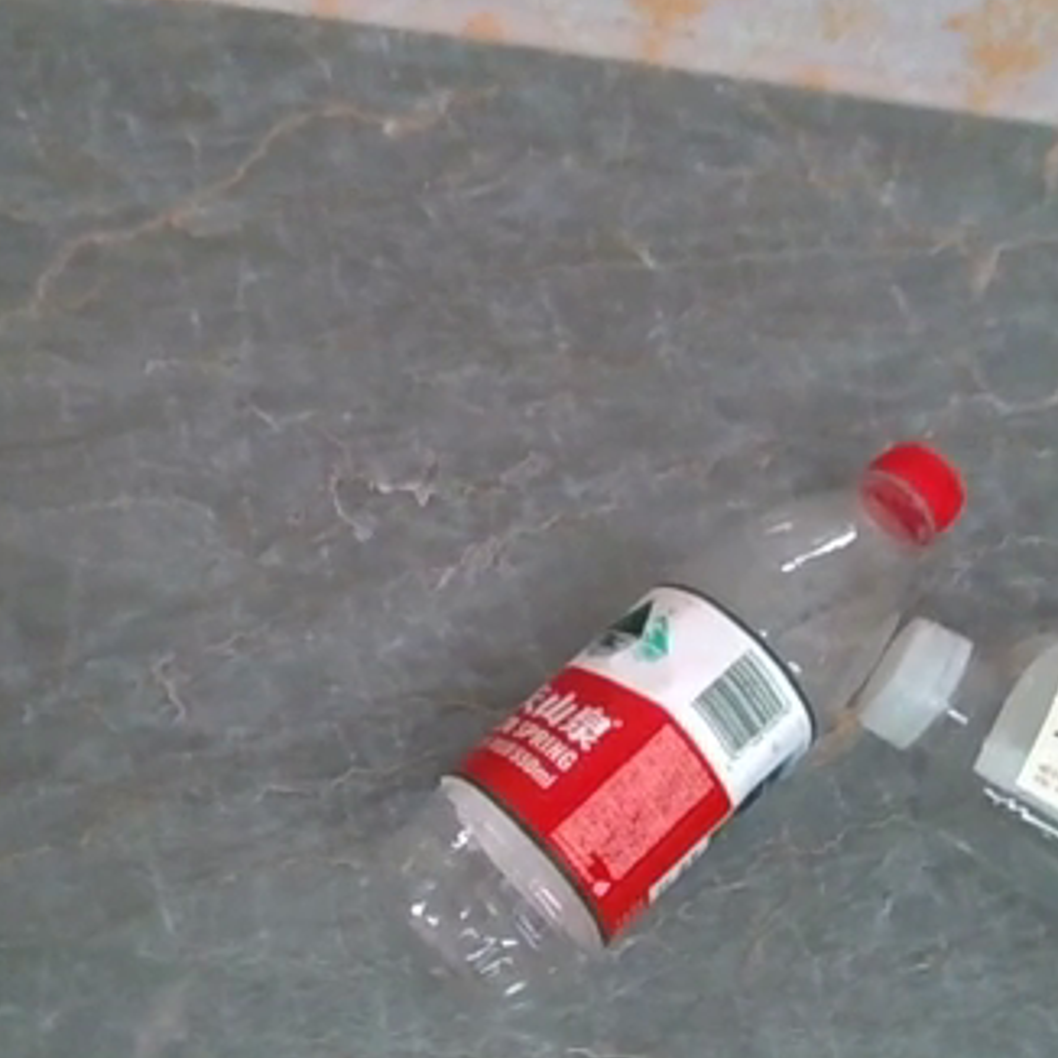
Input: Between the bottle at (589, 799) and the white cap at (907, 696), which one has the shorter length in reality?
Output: The white cap
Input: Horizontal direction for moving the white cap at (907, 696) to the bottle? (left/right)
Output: Left
